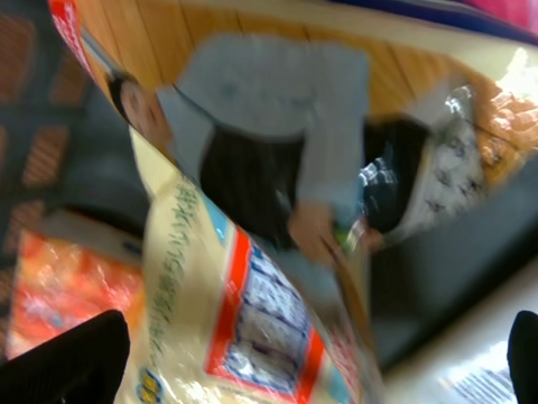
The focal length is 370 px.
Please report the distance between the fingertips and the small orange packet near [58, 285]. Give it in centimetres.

That's about 11.1 centimetres.

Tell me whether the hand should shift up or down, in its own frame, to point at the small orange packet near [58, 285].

Move down.

